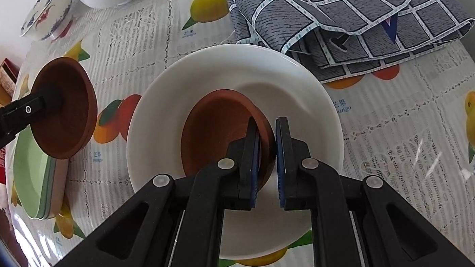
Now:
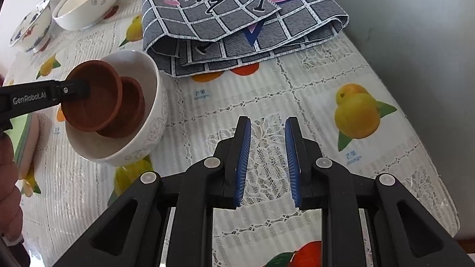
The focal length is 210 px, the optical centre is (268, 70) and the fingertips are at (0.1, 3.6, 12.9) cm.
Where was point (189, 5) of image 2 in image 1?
out of view
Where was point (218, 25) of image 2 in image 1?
[352, 11]
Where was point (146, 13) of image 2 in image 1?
out of view
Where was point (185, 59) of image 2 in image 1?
[323, 58]
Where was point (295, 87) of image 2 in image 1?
[435, 96]
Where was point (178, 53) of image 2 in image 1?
[307, 48]
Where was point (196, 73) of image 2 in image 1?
[336, 78]
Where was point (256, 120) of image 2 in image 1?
[411, 139]
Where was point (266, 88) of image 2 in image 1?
[412, 98]
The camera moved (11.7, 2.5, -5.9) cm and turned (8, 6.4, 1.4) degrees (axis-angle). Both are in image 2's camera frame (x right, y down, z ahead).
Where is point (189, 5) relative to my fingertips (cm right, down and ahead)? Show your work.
Same point in image 1: out of view, so can't triangulate
Depth ≈ 27.5 cm
Right of the camera ≈ -11.4 cm
Down from the camera ≈ -9.4 cm
Offset = (right, down, depth) - fingertips = (-11.4, -9.4, 27.5) - (0.1, 3.6, 12.9) = (-11.5, -13.0, 14.6) cm
If I closed now, would that point be between the fingertips? no
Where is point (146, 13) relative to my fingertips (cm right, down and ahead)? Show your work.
Same point in image 1: out of view, so can't triangulate
Depth ≈ 23.4 cm
Right of the camera ≈ -16.1 cm
Down from the camera ≈ -7.5 cm
Offset = (right, down, depth) - fingertips = (-16.1, -7.5, 23.4) - (0.1, 3.6, 12.9) = (-16.2, -11.1, 10.5) cm
If I closed now, would that point be between the fingertips? no
